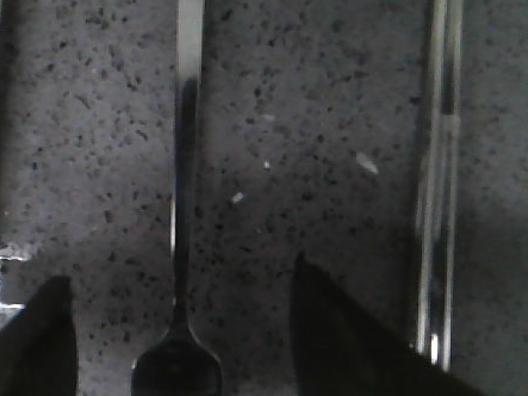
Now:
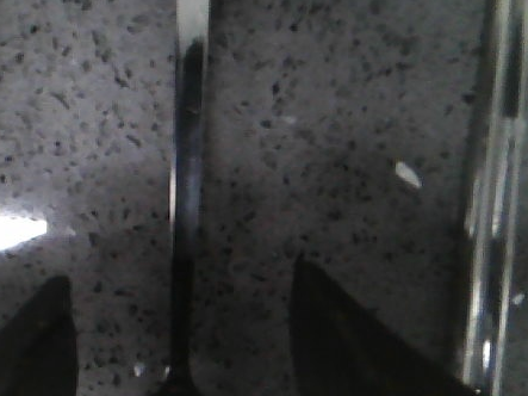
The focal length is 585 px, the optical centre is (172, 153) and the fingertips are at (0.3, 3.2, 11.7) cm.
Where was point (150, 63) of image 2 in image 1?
[156, 72]
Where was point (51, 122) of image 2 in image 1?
[75, 119]
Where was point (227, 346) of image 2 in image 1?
[219, 308]
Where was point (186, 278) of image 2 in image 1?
[185, 249]
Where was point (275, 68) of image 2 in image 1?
[257, 76]
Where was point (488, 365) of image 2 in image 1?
[438, 326]
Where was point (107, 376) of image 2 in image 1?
[119, 333]
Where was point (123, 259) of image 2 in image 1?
[133, 233]
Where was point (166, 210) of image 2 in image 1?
[168, 192]
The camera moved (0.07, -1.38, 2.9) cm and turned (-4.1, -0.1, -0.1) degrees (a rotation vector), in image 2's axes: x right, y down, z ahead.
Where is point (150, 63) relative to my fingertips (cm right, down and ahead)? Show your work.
Match in image 1: (156, 72)
Lens distortion: small
Without the rotation = (156, 72) rotated by (4.1, 0.1, 0.1) degrees = (157, 29)
Shift in y = 29 - 63 = -34 px
Pixels from centre = 29 - 153 = -124 px
Depth = (focal length * move down - pixels from centre * move ahead) / shift = (585 * (-1.38) - (-124) * 2.9) / (-34) = (-807.3 - (-359.6)) / (-34) = -447.7 / (-34) = 13.2 cm
Right of the camera = (x - centre x) * depth / focal length = (150 - 172) * 13.2 / 585 = -0.5 cm
Down from the camera = (y - centre y) * depth / focal length = (63 - 153) * 13.2 / 585 = -2.0 cm
Offset = (right, down, depth) - fingertips = (-0.5, -2.0, 13.2) - (0.3, 3.2, 11.7) = (-0.8, -5.2, 1.5) cm
Between the fingers? no
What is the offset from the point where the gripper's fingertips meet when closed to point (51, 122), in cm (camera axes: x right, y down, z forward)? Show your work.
Match in image 1: (75, 119)
Lens distortion: small
Without the rotation = (75, 119) rotated by (4.1, 0.1, 0.1) degrees = (75, 77)
Shift in y = 77 - 122 = -45 px
Pixels from centre = 77 - 153 = -76 px
Depth = (focal length * move down - pixels from centre * move ahead) / shift = (585 * (-1.38) - (-76) * 2.9) / (-45) = (-807.3 - (-220.4)) / (-45) = -586.9 / (-45) = 13.0 cm
Right of the camera = (x - centre x) * depth / focal length = (51 - 172) * 13.0 / 585 = -2.7 cm
Down from the camera = (y - centre y) * depth / focal length = (122 - 153) * 13.0 / 585 = -0.7 cm
Offset = (right, down, depth) - fingertips = (-2.7, -0.7, 13.0) - (0.3, 3.2, 11.7) = (-3.0, -3.9, 1.3) cm
Between the fingers? no
